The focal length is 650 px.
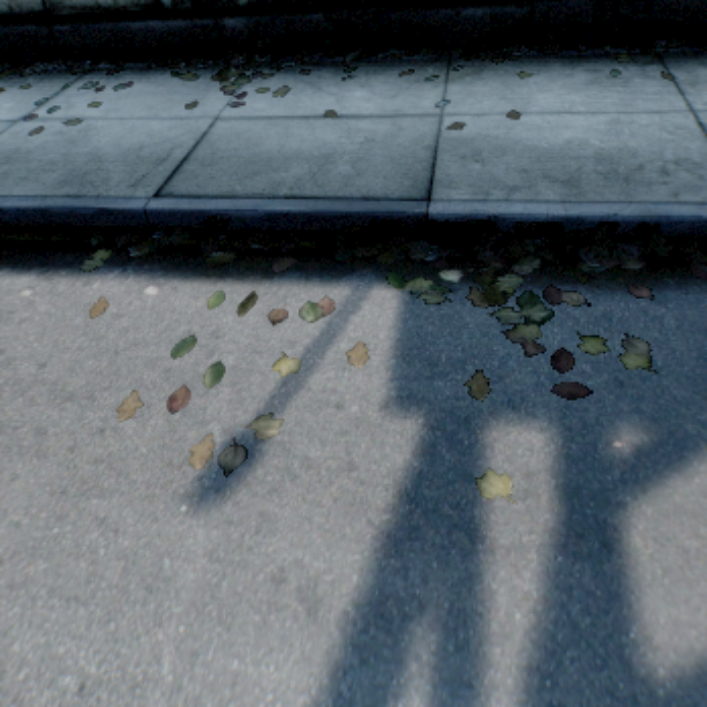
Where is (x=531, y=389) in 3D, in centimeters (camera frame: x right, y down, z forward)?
(83, 15, 306)

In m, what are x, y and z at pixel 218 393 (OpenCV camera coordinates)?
(-0.66, 0.18, 3.21)

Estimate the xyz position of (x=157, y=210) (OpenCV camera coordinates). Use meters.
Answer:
(-1.30, -0.97, 4.24)

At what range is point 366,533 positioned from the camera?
2.59 meters

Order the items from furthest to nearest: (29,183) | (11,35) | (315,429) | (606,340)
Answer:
(11,35)
(29,183)
(606,340)
(315,429)

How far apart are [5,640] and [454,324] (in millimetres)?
2346

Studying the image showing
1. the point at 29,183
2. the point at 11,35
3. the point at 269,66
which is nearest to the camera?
the point at 29,183

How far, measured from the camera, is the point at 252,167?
454 centimetres

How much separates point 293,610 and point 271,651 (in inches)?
5.9

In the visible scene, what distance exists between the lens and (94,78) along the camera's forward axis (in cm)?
633

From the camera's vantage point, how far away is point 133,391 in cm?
327

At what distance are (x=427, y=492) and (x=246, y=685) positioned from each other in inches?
37.3

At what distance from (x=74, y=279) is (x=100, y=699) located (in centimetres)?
257

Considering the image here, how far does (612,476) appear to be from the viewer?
2.68m

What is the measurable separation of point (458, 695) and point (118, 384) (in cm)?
211

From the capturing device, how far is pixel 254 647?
2.32 meters

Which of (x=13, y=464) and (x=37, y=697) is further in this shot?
(x=13, y=464)

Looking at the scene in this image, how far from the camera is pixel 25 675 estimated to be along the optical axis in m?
2.32

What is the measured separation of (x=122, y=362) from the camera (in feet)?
11.3

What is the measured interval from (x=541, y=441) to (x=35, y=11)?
22.0 ft

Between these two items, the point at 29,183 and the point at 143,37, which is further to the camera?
the point at 143,37

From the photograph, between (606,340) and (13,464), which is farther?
(606,340)

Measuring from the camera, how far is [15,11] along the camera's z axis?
6.45 metres
